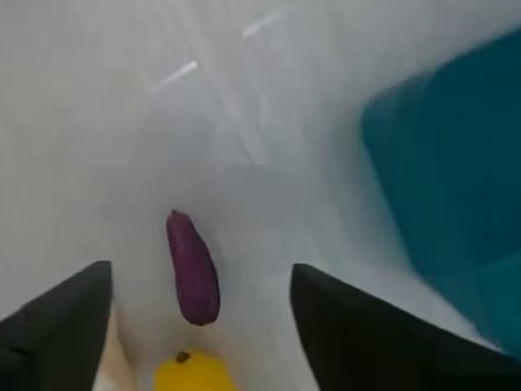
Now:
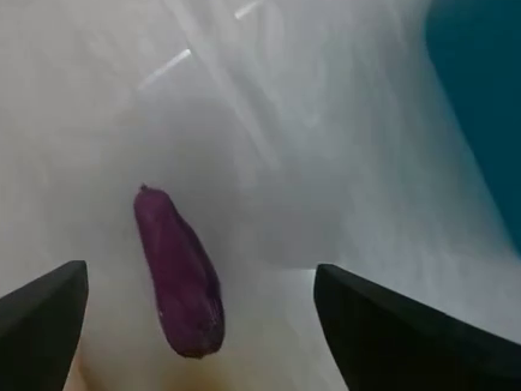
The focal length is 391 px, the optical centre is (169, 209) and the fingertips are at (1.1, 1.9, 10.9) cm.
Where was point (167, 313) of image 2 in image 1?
[183, 295]
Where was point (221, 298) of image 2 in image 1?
[218, 284]
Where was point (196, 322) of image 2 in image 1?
[202, 303]
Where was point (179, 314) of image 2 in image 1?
[191, 297]
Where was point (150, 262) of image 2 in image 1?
[174, 260]
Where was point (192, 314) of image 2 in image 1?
[200, 298]
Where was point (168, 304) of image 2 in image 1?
[184, 289]
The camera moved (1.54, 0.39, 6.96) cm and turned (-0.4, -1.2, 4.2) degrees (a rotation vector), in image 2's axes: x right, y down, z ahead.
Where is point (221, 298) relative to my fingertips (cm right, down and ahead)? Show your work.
Match in image 1: (218, 284)
Lens distortion: small
With the camera's turn undone = (218, 284) rotated by (0.4, 1.2, -4.2) degrees = (232, 277)
Disparity in y = 277 - 298 = -21 px
Pixels from centre = 277 - 209 = 68 px
Depth = (focal length × move down - pixels from centre × move ahead) / disparity = (391 × 0.39 - 68 × 6.96) / (-21) = (152.49 - 473.28) / (-21) = -320.79 / (-21) = 15.3 cm
Right of the camera = (x - centre x) × depth / focal length = (221 - 169) × 15.3 / 391 = 2.0 cm
Down from the camera = (y - centre y) × depth / focal length = (298 - 209) × 15.3 / 391 = 3.5 cm
From the fingertips = (right, down, depth) - fingertips = (2.0, 3.5, 15.3) - (1.1, 1.9, 10.9) = (0.9, 1.6, 4.4) cm
If I closed now, would that point be between the fingertips? no
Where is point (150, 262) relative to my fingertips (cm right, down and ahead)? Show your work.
Match in image 1: (174, 260)
Lens distortion: small
With the camera's turn undone = (174, 260) rotated by (0.4, 1.2, -4.2) degrees = (186, 256)
Disparity in x = 186 - 150 = 36 px
Pixels from centre = 186 - 169 = 17 px
Depth = (focal length × move right - pixels from centre × move ahead) / disparity = (391 × 1.54 - 17 × 6.96) / 36 = (602.14 - 118.32) / 36 = 483.82 / 36 = 13.4 cm
Right of the camera = (x - centre x) × depth / focal length = (150 - 169) × 13.4 / 391 = -0.7 cm
Down from the camera = (y - centre y) × depth / focal length = (262 - 209) × 13.4 / 391 = 1.8 cm
From the fingertips = (right, down, depth) - fingertips = (-0.7, 1.8, 13.4) - (1.1, 1.9, 10.9) = (-1.8, -0.1, 2.5) cm
If I closed now, would that point be between the fingertips? no
